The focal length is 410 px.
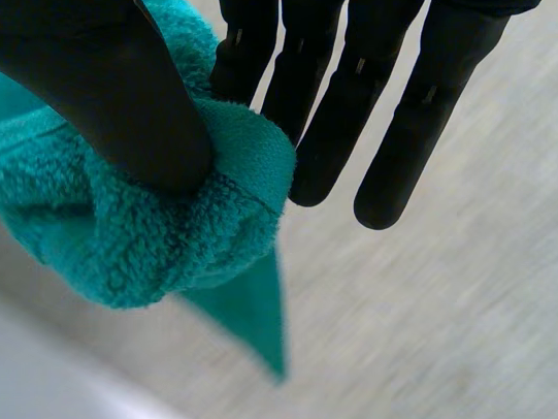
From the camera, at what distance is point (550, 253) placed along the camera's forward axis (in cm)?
56.8

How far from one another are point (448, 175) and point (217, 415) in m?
0.456

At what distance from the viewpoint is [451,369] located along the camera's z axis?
1.839ft

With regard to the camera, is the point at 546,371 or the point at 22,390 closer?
the point at 22,390

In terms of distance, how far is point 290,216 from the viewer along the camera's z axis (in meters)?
0.557

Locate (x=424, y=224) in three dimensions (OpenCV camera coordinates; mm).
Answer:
(197, 20, 564)

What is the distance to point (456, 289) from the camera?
0.563 metres

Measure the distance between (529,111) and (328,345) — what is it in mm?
421

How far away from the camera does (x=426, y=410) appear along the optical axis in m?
0.558

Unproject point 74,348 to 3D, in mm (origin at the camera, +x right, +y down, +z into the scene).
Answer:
(-284, 193, 543)

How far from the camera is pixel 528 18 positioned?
1.891ft

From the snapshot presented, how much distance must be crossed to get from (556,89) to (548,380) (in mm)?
396

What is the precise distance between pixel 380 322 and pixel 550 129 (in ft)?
1.151

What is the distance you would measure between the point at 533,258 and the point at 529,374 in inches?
6.18

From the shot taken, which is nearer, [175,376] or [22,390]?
[22,390]

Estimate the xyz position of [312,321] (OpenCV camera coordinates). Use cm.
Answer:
(4.5, 15.3, 55.6)

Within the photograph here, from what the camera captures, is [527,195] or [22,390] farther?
[527,195]

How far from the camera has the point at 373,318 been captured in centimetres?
55.9

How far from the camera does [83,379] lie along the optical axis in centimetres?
50.0

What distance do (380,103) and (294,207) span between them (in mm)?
185

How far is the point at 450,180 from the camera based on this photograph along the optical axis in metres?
0.567
